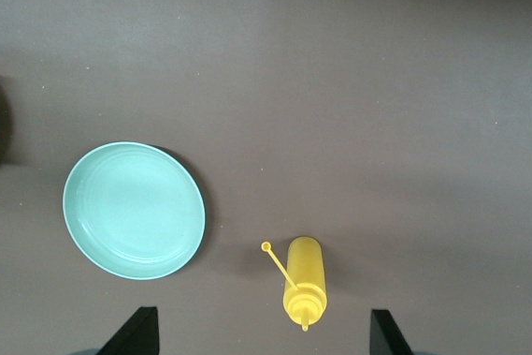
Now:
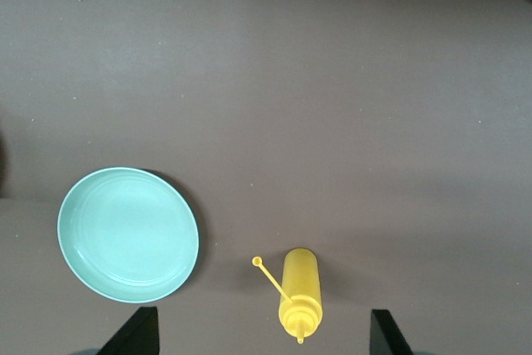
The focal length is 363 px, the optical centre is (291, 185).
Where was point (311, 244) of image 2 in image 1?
[317, 233]
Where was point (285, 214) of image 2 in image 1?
[293, 201]
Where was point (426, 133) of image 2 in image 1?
[442, 130]
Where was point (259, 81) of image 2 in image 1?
[277, 64]
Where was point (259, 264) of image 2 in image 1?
[268, 249]
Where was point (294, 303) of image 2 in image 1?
[299, 291]
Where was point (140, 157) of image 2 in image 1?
[151, 134]
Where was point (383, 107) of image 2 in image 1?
[401, 100]
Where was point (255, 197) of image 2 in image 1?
[265, 182]
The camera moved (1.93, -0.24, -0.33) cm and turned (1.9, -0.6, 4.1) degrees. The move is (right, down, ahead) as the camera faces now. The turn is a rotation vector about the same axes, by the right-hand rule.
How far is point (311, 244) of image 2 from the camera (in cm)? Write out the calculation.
Same point in image 1: (317, 233)
Lens distortion: small
Without the rotation = (317, 233) rotated by (-1.9, 0.6, -4.1) degrees = (325, 243)
Parallax in x = 325 - 311 = 14 px
Pixels from centre = 325 - 291 = 34 px
Depth = (focal length × move right - pixels from centre × move ahead) / parallax = (363 × 1.93 - 34 × (-0.33)) / 14 = (700.59 - (-11.22)) / 14 = 711.81 / 14 = 50.8 cm
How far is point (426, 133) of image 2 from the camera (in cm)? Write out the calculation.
Same point in image 1: (442, 130)
Lens distortion: small
Without the rotation = (442, 130) rotated by (-1.9, 0.6, -4.1) degrees = (442, 131)
Parallax in x = 442 - 426 = 16 px
Pixels from centre = 442 - 291 = 151 px
Depth = (focal length × move right - pixels from centre × move ahead) / parallax = (363 × 1.93 - 151 × (-0.33)) / 16 = (700.59 - (-49.83)) / 16 = 750.42 / 16 = 46.9 cm
